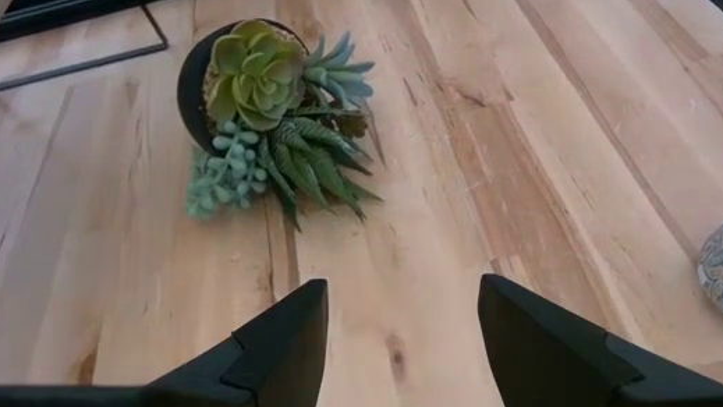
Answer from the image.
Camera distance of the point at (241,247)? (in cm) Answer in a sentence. The camera is separated from the point at (241,247) by 30.7 centimeters.
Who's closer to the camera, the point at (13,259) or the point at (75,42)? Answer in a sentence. In the depth comparison of the point at (13,259) and the point at (75,42), the closer one is the point at (13,259).
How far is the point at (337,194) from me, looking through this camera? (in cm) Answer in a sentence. The depth of the point at (337,194) is 30.0 centimeters.
